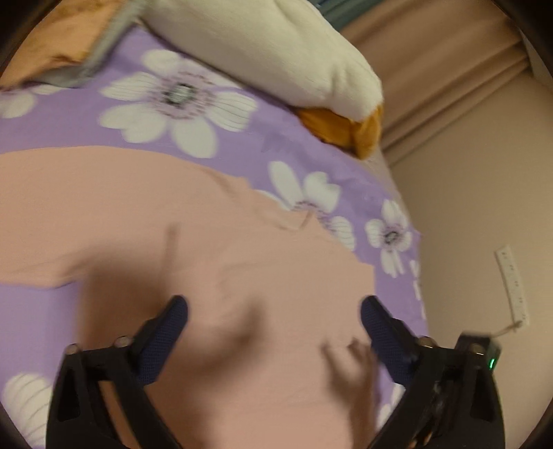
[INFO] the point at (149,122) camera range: 0.227 m
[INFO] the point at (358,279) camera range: 0.380 m
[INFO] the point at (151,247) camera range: 0.174 m
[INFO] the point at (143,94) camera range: 0.229 m
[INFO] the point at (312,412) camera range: 0.182 m
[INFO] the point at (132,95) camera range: 0.220 m
